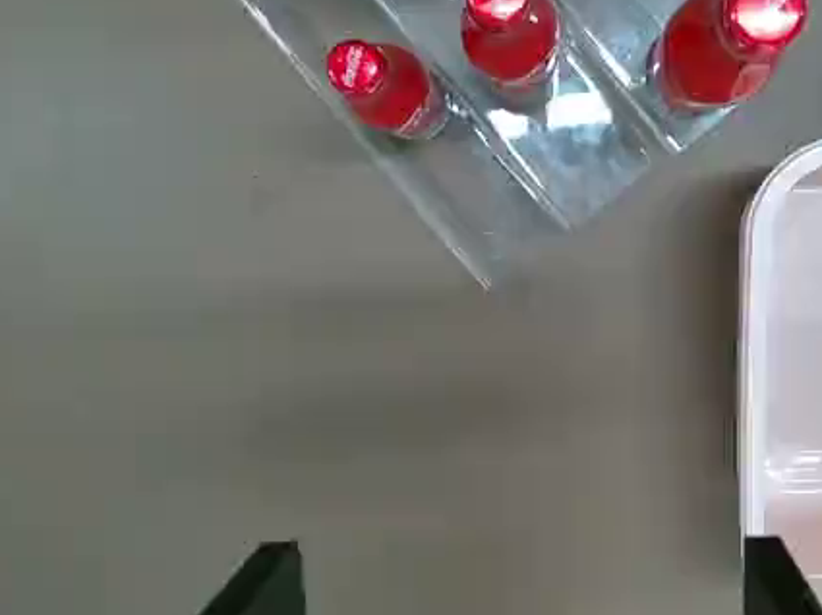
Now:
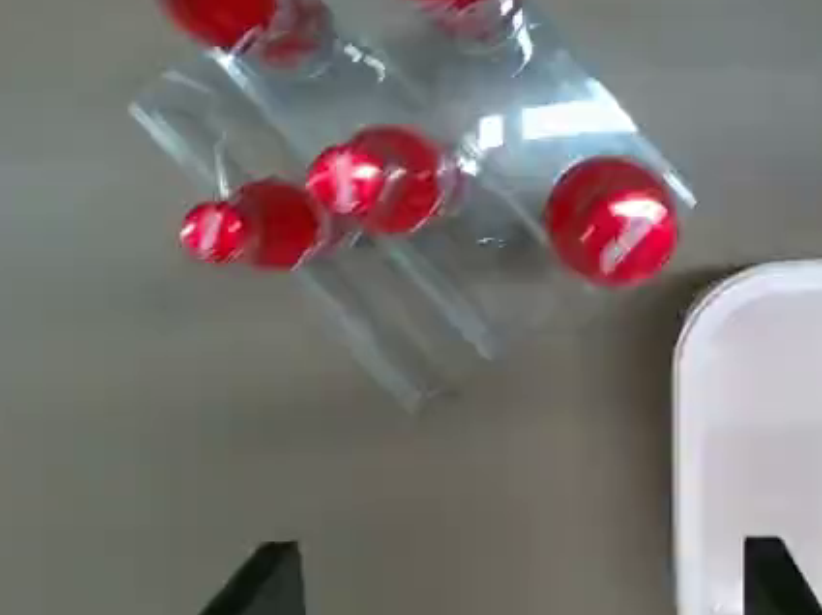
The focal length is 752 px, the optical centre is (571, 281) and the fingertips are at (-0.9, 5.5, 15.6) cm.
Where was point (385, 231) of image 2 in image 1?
[495, 82]
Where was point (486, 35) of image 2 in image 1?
out of view
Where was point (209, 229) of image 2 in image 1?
[353, 64]
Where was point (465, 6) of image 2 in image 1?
out of view
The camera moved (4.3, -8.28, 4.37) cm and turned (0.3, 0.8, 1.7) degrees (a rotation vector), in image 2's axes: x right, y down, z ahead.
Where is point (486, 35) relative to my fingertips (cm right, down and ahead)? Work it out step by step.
Same point in image 1: out of view, so can't triangulate
Estimated depth ≈ 35.8 cm
Right of the camera = (x - centre x) · depth / focal length = (486 - 571) · 35.8 / 752 = -4.0 cm
Down from the camera = (y - centre y) · depth / focal length = (35 - 281) · 35.8 / 752 = -11.7 cm
Offset = (right, down, depth) - fingertips = (-4.0, -11.7, 35.8) - (-0.9, 5.5, 15.6) = (-3.1, -17.2, 20.2) cm
Between the fingers? no
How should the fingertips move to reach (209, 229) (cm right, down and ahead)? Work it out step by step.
Same point in image 1: (353, 64)
Lens distortion: small
Corrected for the turn = (353, 64) rotated by (-0.3, -0.8, -1.7) degrees = (336, 74)
Shift in y = 74 - 229 = -155 px
Pixels from centre = 74 - 281 = -207 px
Depth = (focal length · move down - pixels from centre · move ahead) / shift = (752 · (-8.28) - (-207) · 4.37) / (-155) = (-6226.56 - (-904.59)) / (-155) = -5321.97 / (-155) = 34.3 cm
Right of the camera = (x - centre x) · depth / focal length = (209 - 571) · 34.3 / 752 = -16.5 cm
Down from the camera = (y - centre y) · depth / focal length = (229 - 281) · 34.3 / 752 = -2.4 cm
Offset = (right, down, depth) - fingertips = (-16.5, -2.4, 34.3) - (-0.9, 5.5, 15.6) = (-15.6, -7.9, 18.7) cm
Between the fingers? no
